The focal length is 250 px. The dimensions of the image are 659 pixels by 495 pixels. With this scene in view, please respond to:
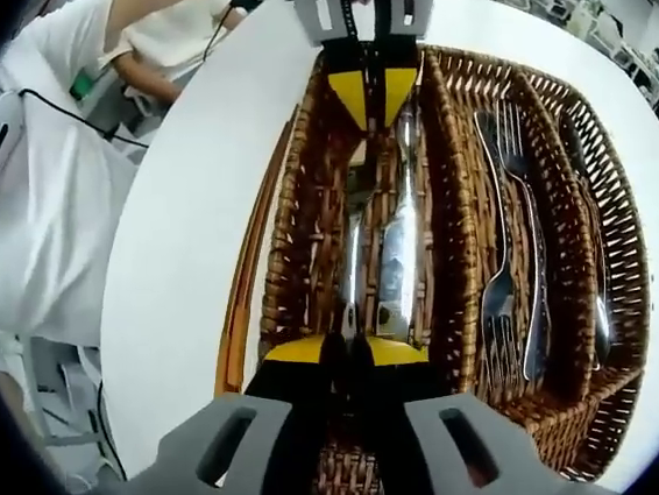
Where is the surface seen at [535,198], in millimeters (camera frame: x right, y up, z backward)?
(151, 34, -133)

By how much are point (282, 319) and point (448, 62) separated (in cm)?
22.8

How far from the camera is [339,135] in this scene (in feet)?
0.53

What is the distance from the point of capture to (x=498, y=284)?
0.13m

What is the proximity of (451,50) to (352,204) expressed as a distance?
0.16 metres

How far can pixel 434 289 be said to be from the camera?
0.419ft

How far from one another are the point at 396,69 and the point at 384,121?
0.04 m

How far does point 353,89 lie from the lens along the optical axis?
0.12 m

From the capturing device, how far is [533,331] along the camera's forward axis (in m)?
0.11

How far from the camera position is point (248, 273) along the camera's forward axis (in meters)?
0.15

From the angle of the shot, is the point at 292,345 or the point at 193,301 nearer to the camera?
the point at 292,345

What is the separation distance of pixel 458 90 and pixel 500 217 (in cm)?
12.4

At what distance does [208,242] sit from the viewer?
0.558 ft

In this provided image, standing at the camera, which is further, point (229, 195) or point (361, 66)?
point (229, 195)

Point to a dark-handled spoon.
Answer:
(603, 325)

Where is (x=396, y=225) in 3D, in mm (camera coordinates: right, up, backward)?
(38, 12, -135)

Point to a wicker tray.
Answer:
(624,369)

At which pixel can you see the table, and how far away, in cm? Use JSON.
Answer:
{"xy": [176, 264], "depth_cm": 17.0}

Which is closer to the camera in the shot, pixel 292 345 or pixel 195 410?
pixel 292 345

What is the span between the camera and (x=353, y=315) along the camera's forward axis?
0.13 m
